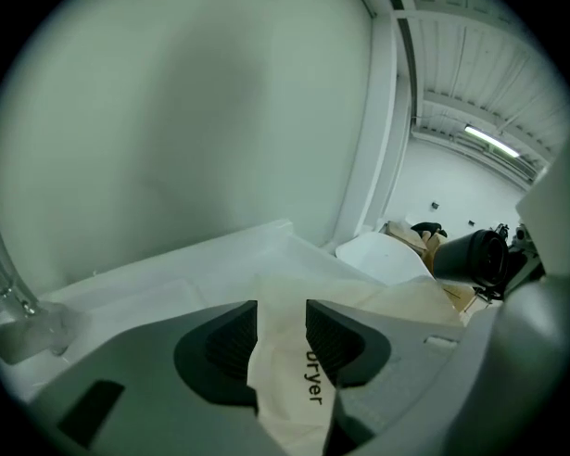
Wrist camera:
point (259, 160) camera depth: 15.5 in
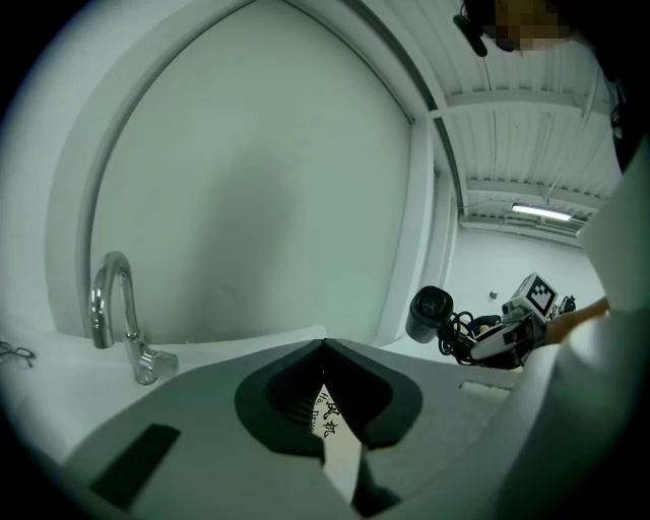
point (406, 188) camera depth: 45.2 in
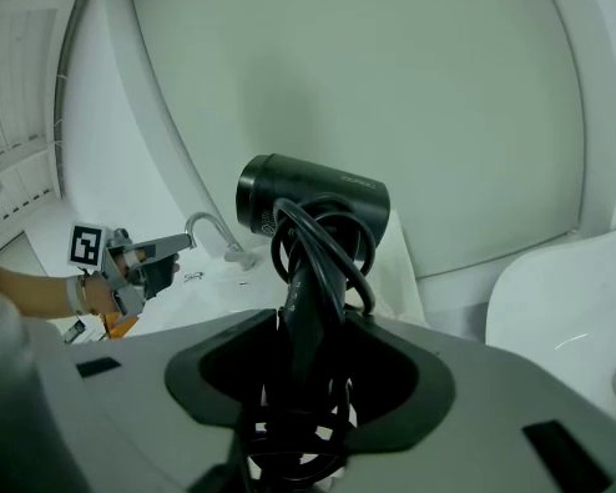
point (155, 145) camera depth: 24.1 in
